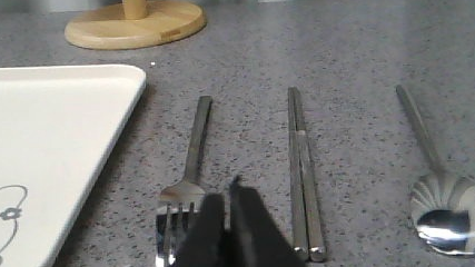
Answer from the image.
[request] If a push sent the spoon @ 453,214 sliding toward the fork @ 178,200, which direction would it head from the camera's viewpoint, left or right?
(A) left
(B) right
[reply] (A) left
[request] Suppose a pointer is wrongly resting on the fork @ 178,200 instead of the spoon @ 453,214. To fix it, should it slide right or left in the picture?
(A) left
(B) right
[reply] (B) right
